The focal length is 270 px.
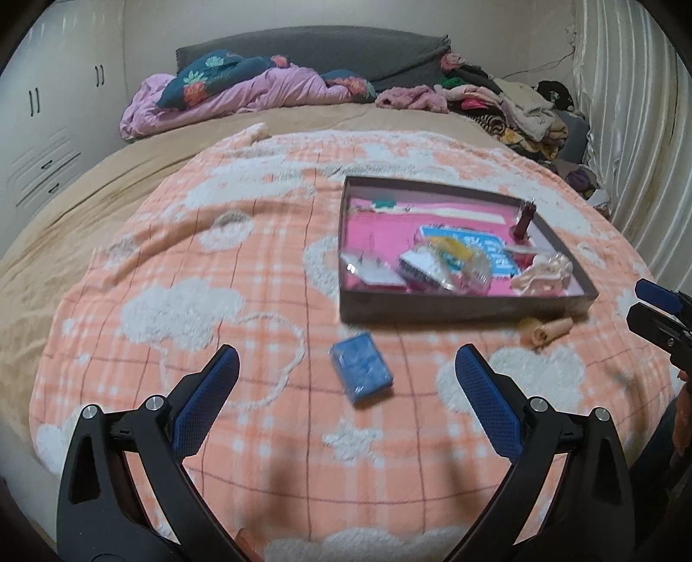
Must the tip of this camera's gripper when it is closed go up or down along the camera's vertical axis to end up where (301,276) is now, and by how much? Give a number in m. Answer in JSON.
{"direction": "up", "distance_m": 0.034}

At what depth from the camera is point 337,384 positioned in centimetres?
18.5

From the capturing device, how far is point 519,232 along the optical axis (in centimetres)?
31.5

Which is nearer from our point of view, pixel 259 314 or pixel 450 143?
pixel 259 314

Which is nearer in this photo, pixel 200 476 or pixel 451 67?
pixel 200 476

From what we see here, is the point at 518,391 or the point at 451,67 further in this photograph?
the point at 451,67

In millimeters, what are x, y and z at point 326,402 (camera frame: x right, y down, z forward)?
(-14, 91, 175)

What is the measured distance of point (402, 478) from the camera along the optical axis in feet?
0.449

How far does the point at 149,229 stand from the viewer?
0.949ft

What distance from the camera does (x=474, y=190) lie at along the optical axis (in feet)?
1.213

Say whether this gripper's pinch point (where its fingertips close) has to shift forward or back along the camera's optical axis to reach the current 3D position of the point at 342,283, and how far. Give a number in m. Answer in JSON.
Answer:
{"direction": "forward", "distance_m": 0.074}

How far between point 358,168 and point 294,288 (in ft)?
1.004

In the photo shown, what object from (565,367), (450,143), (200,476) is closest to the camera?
(200,476)

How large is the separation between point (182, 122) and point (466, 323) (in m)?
1.533

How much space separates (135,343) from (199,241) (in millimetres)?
158

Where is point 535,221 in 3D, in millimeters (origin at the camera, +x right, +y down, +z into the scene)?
(301, -86, 337)

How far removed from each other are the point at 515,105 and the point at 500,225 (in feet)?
5.346

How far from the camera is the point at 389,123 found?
34.65 inches

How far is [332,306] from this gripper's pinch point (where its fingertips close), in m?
0.108

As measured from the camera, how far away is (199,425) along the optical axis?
68mm

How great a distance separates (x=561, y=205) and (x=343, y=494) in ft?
2.229

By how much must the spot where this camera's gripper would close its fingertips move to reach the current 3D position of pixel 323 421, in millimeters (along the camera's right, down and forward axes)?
(-15, 67, 34)

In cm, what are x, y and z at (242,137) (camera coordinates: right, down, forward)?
(-28.0, -37.5, 61.6)

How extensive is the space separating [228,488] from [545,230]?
475mm

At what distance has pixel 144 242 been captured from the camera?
281mm

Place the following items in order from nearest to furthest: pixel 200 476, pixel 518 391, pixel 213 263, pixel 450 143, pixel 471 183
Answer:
pixel 518 391
pixel 200 476
pixel 213 263
pixel 471 183
pixel 450 143

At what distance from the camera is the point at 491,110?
4.115 feet
